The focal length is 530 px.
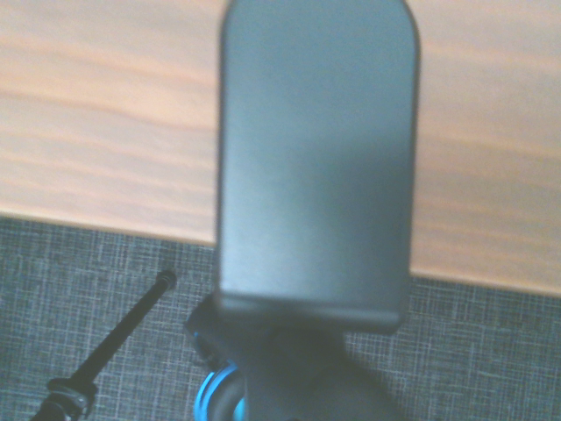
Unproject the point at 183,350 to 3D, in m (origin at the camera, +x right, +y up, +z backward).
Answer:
(-0.157, -0.224, -0.861)

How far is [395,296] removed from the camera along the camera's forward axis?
10.3 centimetres

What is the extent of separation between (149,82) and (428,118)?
60 mm

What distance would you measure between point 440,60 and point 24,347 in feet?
3.007

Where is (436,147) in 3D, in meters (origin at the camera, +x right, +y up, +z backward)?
(0.033, 0.014, -0.114)

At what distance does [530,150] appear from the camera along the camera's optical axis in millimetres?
115

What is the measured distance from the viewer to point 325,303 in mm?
103

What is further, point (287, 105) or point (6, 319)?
point (6, 319)

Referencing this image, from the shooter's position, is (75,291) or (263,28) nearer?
(263,28)

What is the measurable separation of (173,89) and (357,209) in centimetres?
4.7

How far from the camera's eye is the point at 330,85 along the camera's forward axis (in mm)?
102

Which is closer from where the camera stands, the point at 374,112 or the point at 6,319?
the point at 374,112

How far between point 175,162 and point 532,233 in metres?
0.078

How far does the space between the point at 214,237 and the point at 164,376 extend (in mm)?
811

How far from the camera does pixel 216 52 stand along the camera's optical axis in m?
0.112

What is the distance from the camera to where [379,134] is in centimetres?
10.3

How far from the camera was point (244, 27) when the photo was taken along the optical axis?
0.103m

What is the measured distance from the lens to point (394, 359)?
0.856 meters

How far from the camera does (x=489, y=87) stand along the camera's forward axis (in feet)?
0.376

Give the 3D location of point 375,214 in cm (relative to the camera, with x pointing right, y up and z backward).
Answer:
(1.8, 0.0, -10.3)

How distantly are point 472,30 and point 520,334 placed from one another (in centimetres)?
84.7
